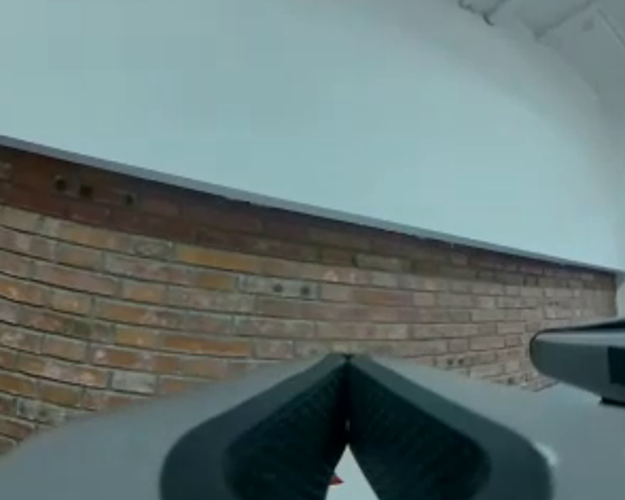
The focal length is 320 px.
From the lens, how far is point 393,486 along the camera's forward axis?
8.8cm

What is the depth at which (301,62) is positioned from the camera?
33.44 inches

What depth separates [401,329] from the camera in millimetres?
1030

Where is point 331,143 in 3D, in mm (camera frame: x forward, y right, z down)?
(855, 50, -297)

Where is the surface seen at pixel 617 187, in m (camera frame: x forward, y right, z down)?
(1.710, 2.225, -0.391)

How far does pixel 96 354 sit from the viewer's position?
71.8 cm

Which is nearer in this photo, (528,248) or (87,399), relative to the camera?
(87,399)

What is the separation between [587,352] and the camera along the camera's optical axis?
0.12 meters

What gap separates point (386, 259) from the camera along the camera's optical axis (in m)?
1.04

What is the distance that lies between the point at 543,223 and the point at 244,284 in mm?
1270

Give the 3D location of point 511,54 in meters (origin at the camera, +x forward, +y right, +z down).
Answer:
(1.351, 1.088, -1.065)

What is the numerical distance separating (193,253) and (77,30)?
2.184ft

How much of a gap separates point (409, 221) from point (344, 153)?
0.931 feet

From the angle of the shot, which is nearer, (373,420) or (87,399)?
(373,420)

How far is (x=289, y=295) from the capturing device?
911 millimetres

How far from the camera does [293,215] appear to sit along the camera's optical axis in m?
0.94

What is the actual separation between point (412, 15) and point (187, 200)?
113.8 centimetres

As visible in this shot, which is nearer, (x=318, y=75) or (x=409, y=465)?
(x=409, y=465)

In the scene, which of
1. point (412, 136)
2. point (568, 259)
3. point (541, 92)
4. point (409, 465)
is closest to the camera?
point (409, 465)

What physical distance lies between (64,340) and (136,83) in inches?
25.41

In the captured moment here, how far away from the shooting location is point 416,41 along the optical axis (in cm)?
104.9

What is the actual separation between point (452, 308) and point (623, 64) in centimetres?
257.5

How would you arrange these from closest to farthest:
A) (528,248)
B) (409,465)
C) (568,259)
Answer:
1. (409,465)
2. (528,248)
3. (568,259)
